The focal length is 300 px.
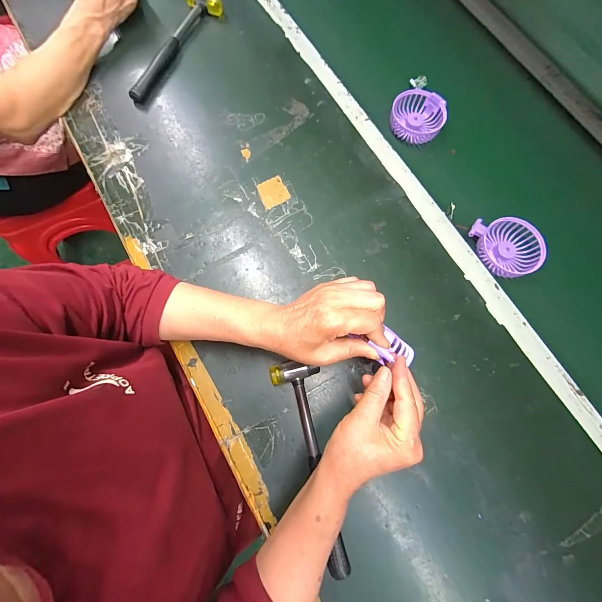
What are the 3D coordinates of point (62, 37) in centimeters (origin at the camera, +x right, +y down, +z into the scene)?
(-36.7, -40.4, 46.7)

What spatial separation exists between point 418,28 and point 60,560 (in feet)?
3.05

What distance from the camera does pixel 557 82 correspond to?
0.56 meters

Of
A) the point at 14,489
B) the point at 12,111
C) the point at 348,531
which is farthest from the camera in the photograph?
the point at 12,111

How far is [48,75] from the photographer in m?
0.46

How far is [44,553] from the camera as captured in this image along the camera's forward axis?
17.2cm

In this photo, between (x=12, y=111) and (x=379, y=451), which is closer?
(x=379, y=451)

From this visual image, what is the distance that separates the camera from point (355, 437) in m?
0.27

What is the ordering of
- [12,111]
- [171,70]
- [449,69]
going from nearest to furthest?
[12,111] < [171,70] < [449,69]

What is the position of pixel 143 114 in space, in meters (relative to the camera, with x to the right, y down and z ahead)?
(-0.259, -0.306, 0.500)

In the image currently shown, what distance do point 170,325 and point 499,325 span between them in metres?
0.43

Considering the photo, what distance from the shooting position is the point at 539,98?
0.58 meters

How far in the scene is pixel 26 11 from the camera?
55.9cm

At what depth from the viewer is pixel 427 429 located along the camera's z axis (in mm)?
387

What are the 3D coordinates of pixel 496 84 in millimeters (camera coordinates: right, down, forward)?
(390, -434, 609)

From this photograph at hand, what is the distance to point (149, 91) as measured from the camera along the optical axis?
0.50 metres

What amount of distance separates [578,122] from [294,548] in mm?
795

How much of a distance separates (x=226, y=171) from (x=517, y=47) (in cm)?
61.2

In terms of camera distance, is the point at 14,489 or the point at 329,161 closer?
the point at 14,489

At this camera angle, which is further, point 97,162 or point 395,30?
point 395,30

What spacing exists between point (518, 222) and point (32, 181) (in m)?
0.94

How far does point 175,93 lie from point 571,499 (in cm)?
80.8

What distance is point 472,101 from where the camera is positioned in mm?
624
